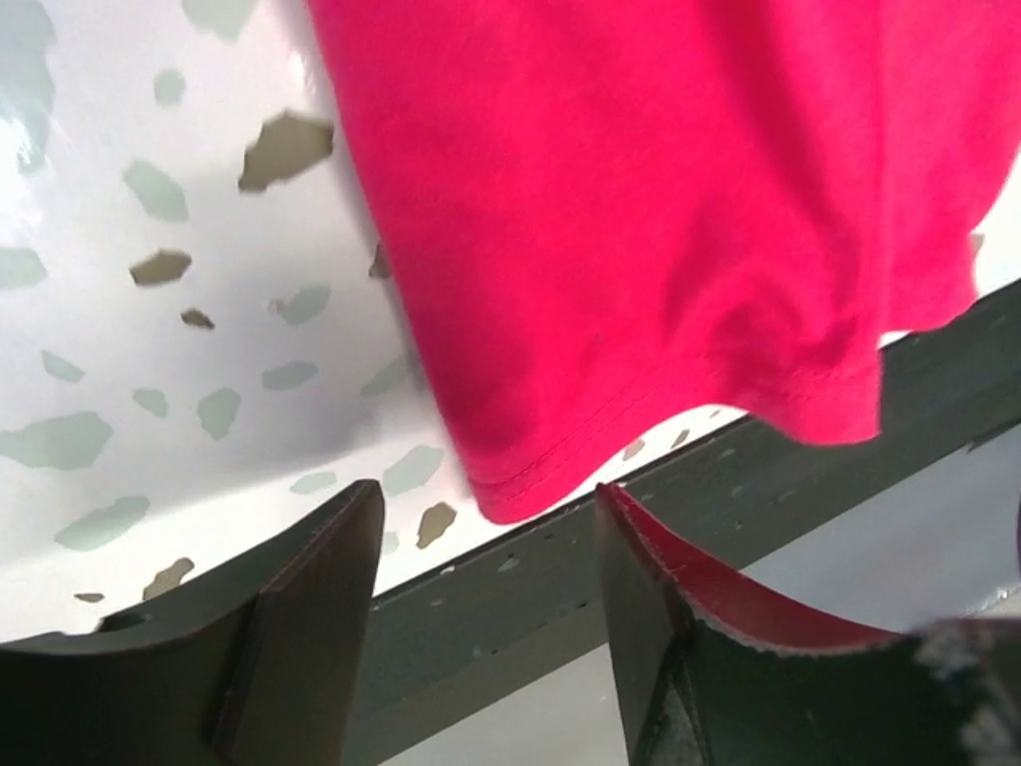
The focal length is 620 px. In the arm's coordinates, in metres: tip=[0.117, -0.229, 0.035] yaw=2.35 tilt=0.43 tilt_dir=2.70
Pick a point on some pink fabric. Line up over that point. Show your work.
Pink fabric: at (654, 208)
Spot straight below the gripper: (459, 437)
Offset right in the picture ≈ 0.053 m
Offset up in the picture ≈ 0.053 m
Picture right, in the arm's axes = (cos(yaw), sin(yaw)) = (cos(2.35), sin(2.35)) = (-0.703, 0.711)
Picture up, in the arm's axes = (-sin(yaw), cos(yaw)) = (-0.711, -0.703)
Move = offset right × picture right + offset up × picture up = 0.053 × (-0.703, 0.711) + 0.053 × (-0.711, -0.703) = (-0.075, 0.000) m
Target = tip + move = (0.117, -0.229) + (-0.075, 0.000) = (0.042, -0.229) m
Distance to move = √((-0.075)² + 0.000²) = 0.075 m
Already lined up (within 0.02 m)? 0.075 ≥ 0.02, so no
